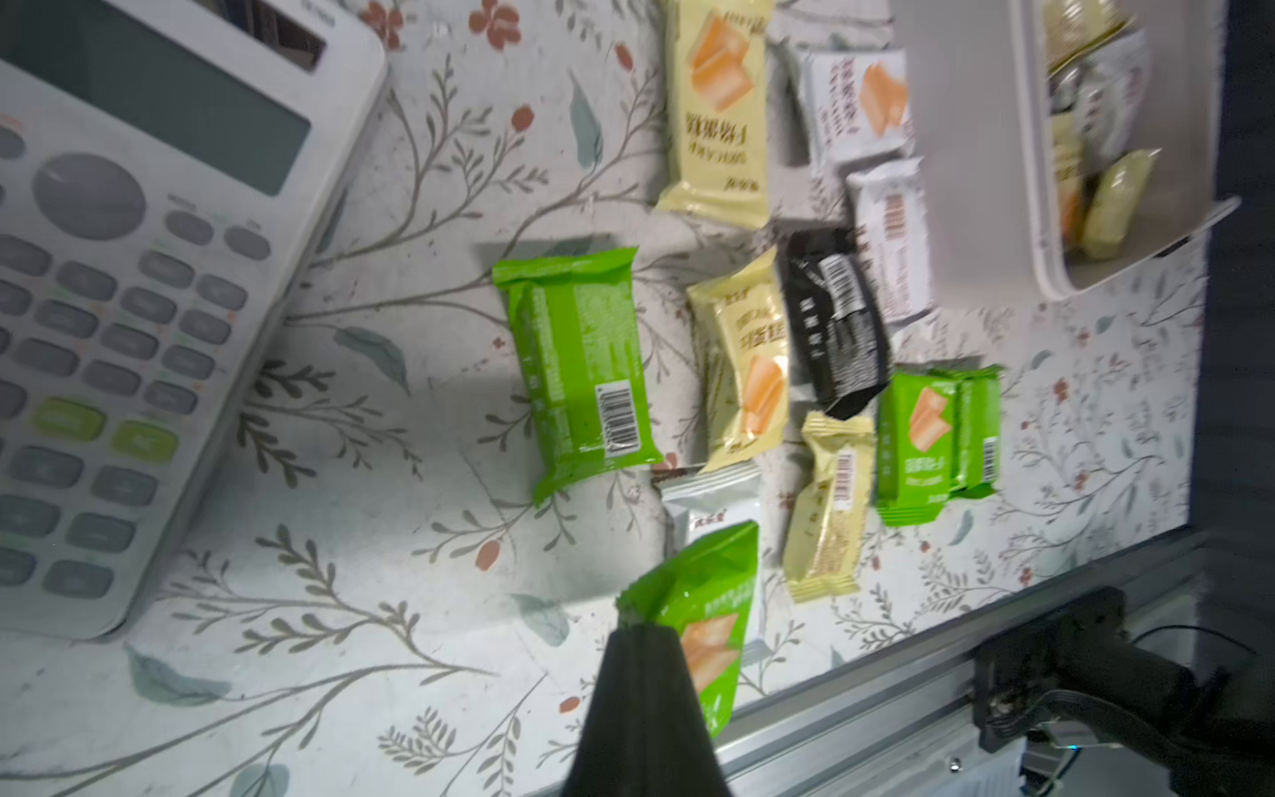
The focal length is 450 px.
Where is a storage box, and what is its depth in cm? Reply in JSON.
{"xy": [976, 42], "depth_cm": 20.7}
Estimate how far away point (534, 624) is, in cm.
17.3
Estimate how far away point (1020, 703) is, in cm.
30.7
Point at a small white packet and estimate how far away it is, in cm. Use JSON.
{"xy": [887, 194], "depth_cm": 21.9}
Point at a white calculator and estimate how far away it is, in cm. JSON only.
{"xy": [188, 114], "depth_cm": 11.3}
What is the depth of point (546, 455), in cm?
16.2
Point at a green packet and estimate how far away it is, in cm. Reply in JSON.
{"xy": [573, 319], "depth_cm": 15.8}
